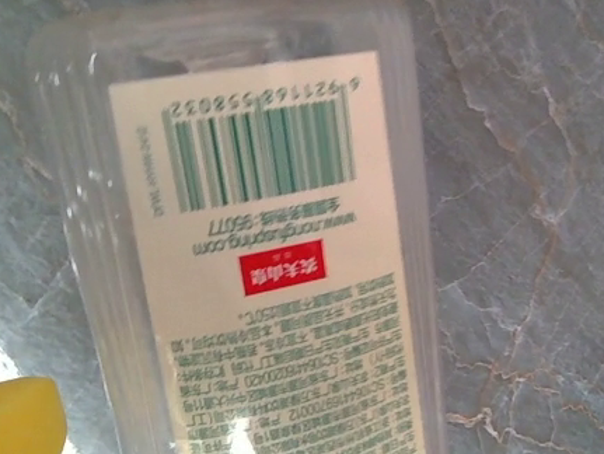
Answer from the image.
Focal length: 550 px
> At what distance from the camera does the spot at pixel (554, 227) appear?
about 0.169 m
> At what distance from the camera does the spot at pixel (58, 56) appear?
about 0.129 m
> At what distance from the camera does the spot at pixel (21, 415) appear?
about 0.087 m
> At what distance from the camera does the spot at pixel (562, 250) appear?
about 0.171 m
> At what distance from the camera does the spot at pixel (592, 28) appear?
about 0.159 m
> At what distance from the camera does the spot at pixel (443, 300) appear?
about 0.164 m
